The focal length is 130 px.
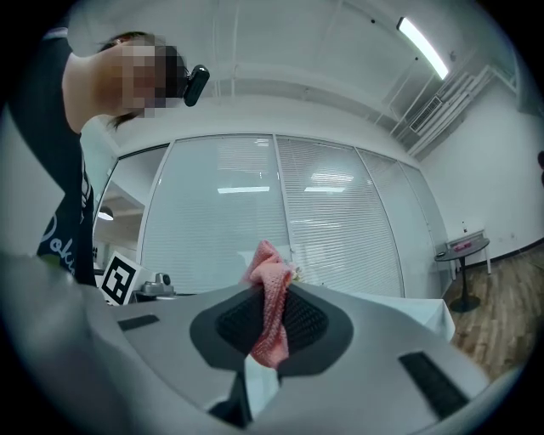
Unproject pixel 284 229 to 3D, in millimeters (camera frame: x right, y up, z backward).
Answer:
(74, -87, -880)

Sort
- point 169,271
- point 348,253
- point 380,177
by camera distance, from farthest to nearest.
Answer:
point 380,177 → point 348,253 → point 169,271

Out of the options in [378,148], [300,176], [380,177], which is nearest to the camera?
[300,176]

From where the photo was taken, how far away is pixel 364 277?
2.700 ft

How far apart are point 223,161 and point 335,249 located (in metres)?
1.152

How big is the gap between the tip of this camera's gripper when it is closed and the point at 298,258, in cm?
76.8

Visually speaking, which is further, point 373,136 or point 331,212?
point 373,136

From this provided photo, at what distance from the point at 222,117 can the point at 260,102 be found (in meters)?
0.678

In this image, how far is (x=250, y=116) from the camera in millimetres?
1300

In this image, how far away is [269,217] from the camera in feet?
2.934

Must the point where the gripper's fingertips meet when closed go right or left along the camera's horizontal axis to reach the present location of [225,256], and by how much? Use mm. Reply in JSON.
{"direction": "left", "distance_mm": 295}

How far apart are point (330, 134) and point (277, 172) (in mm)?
1000

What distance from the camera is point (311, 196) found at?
101.3cm

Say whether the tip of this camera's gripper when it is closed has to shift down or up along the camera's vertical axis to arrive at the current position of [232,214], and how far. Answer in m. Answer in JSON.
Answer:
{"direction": "up", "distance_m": 0.073}

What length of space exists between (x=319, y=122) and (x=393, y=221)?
1528 millimetres

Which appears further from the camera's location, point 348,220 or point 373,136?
point 373,136

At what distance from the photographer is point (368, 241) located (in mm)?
940

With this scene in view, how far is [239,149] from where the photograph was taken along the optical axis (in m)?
1.087

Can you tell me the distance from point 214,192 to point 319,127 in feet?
4.970

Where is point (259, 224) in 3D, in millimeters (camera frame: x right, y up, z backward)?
(-95, -50, -868)

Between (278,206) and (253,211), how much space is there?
185 millimetres

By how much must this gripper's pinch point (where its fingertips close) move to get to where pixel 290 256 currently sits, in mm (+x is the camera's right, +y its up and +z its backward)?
(117, -204, -715)

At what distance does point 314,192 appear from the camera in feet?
3.391

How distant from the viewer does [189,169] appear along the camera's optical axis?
0.939 metres

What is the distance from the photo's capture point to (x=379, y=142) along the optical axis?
1.603 m

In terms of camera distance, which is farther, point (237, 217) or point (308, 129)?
point (308, 129)

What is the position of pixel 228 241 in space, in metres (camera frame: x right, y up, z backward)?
(-0.294, -0.158, -0.795)
